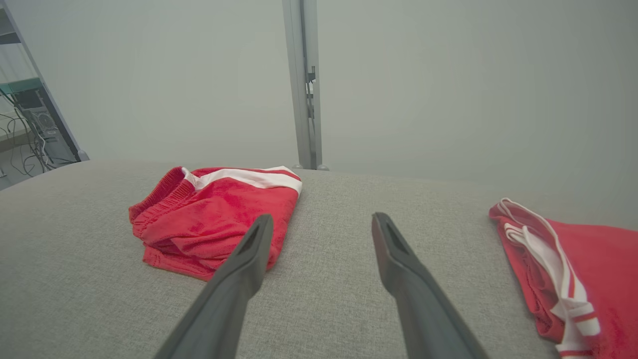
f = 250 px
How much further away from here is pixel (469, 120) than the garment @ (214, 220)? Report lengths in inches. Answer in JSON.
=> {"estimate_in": 12.0}
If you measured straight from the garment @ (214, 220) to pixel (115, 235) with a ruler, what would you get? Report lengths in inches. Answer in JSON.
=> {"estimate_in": 5.4}
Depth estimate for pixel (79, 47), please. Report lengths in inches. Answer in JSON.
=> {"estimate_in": 27.8}
